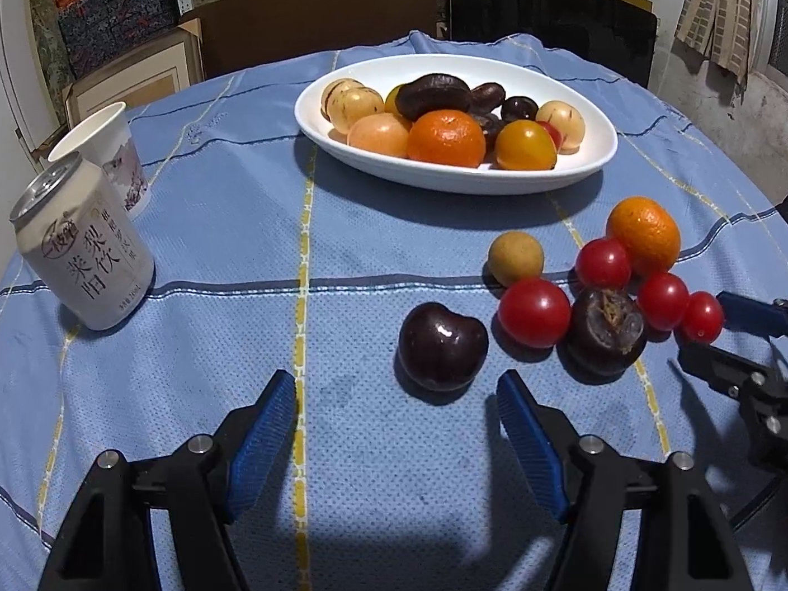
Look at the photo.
For my lab report, what is the width of the dark fruit at (442, 348)? Report lengths in millimetres.
32 millimetres
What's the 3D distance the paper cup at (119, 156) to the dark fruit at (442, 348)? Report lengths in millimetres.
248 millimetres
Range to the white plate at (383, 73)? Report lengths in millimetres.
302 millimetres
